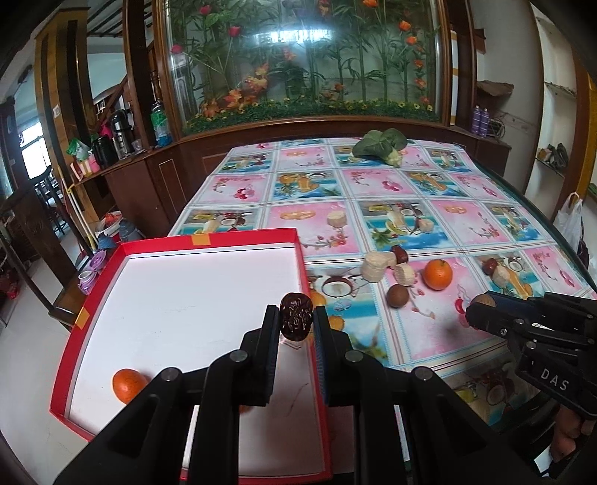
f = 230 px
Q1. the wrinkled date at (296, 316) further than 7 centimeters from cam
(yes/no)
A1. yes

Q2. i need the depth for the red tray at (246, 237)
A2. 28.7 centimeters

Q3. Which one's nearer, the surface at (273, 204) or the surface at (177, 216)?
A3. the surface at (273, 204)

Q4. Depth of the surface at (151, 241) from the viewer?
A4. 28.2 centimeters

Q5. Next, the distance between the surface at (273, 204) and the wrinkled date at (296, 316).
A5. 29.5 centimeters

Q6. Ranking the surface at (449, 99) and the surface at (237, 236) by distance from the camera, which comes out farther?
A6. the surface at (449, 99)

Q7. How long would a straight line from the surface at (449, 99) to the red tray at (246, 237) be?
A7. 164.5 centimeters

